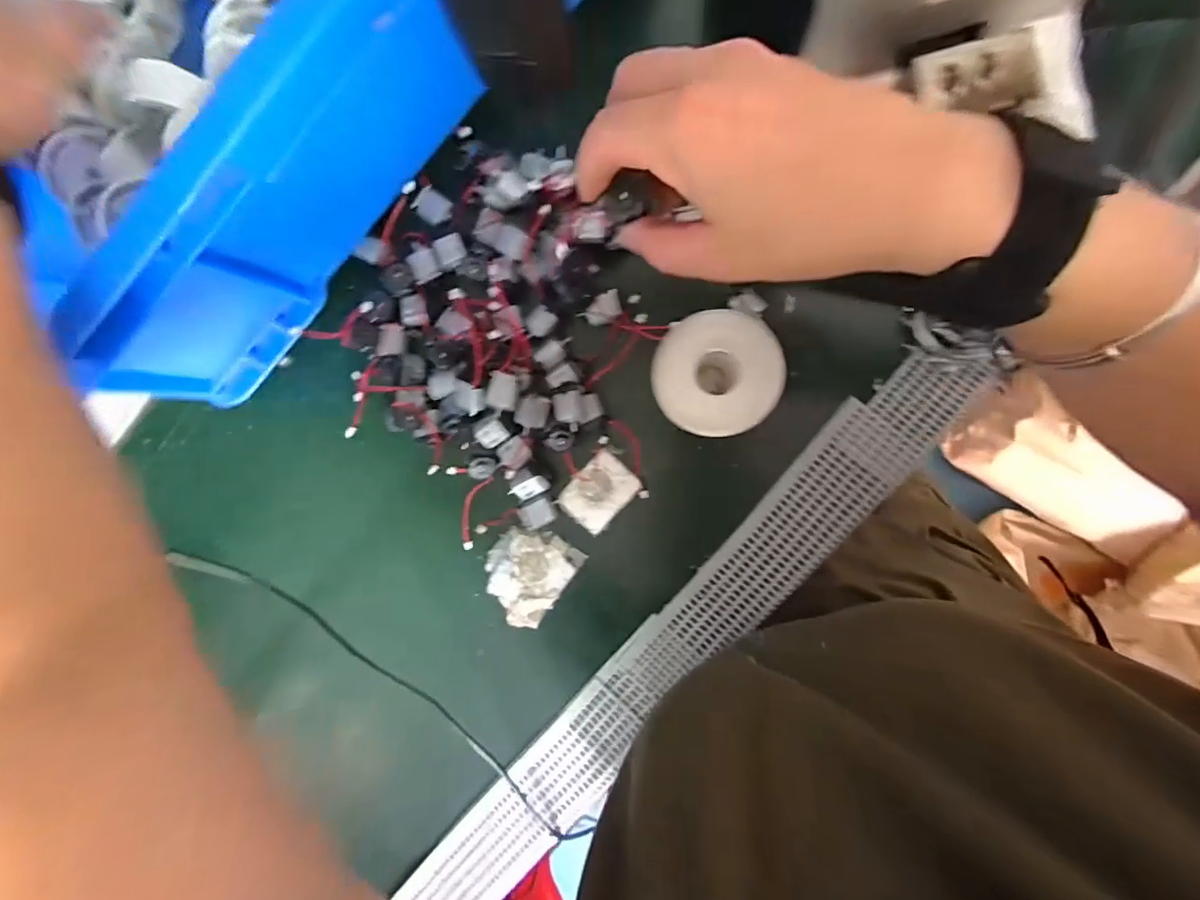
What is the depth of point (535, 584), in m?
0.353
